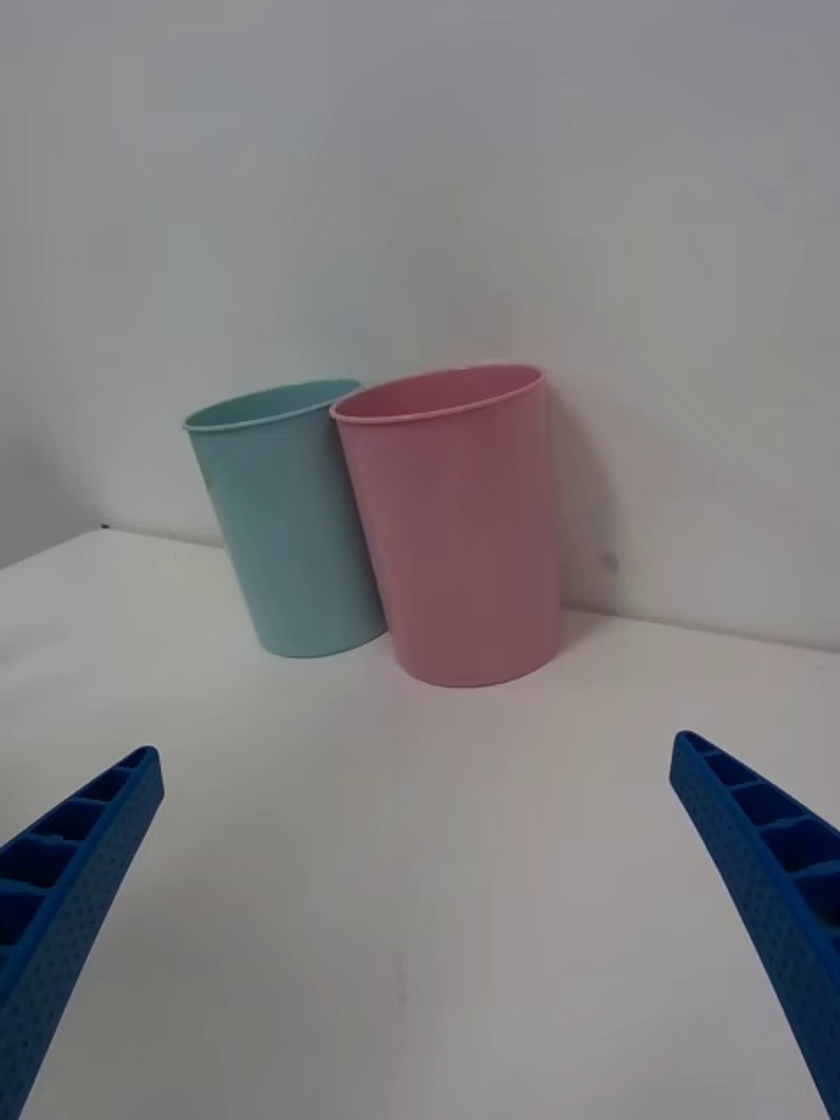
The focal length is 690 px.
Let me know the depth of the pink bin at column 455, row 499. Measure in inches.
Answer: 18.7 in
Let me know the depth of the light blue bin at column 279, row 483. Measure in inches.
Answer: 21.9 in
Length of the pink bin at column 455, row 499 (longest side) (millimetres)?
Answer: 265 mm
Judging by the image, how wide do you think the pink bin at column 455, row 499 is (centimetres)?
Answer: 14.7 cm
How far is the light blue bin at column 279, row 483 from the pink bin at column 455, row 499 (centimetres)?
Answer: 16.1 cm
